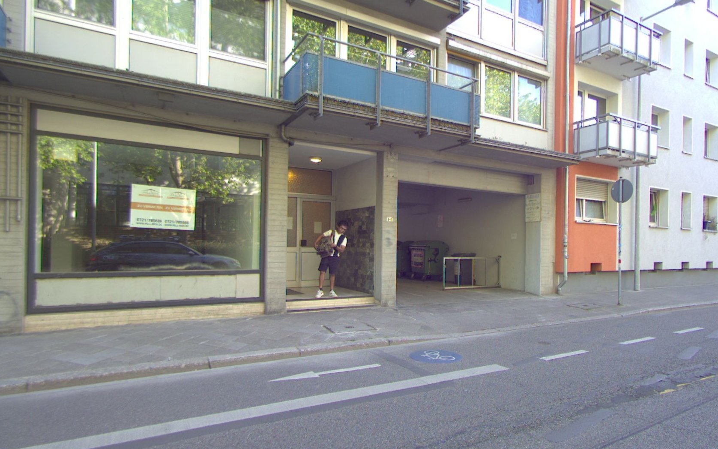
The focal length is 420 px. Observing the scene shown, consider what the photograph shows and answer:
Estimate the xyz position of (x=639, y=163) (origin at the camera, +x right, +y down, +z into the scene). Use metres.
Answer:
(9.54, -2.00, 13.95)

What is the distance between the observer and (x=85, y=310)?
6961mm

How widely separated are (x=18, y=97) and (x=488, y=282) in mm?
11902

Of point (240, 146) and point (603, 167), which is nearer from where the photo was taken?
point (240, 146)

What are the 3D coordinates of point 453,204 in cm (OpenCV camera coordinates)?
(351, -69, 1541)

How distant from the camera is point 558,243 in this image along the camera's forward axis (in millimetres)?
11991

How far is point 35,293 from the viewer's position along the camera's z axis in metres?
6.72

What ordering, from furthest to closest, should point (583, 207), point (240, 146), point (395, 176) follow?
1. point (583, 207)
2. point (395, 176)
3. point (240, 146)

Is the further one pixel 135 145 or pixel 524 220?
pixel 524 220

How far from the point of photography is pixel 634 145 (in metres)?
12.0

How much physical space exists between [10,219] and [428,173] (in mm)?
8185

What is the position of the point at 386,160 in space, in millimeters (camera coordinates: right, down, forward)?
(631, -1370, 9504)

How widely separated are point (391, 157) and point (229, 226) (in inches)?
183

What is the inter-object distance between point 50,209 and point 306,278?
6605mm

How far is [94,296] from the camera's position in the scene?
23.1 feet

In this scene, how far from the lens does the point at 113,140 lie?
7.26 meters

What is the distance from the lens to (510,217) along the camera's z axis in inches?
513

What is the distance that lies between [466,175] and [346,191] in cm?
328

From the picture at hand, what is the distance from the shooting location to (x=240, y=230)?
9.59 metres

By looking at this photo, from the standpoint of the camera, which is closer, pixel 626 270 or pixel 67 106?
pixel 67 106

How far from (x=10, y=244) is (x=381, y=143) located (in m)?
6.69

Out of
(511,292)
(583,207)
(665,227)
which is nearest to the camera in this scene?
(511,292)

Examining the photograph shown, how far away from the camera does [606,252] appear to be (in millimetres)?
13078
